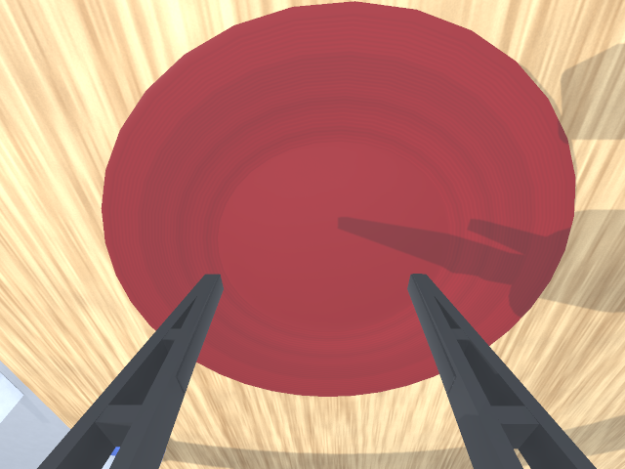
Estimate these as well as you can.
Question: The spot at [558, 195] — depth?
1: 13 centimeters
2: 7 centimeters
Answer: 1

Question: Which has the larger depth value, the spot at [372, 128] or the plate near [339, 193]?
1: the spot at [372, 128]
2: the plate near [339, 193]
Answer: 2

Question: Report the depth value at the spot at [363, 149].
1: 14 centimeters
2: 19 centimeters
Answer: 1

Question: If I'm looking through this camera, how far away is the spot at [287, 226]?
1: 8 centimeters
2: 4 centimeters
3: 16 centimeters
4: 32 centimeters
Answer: 3

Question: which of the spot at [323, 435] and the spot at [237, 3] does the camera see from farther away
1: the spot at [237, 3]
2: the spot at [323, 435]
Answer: 2

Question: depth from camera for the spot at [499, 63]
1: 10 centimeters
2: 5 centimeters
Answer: 1

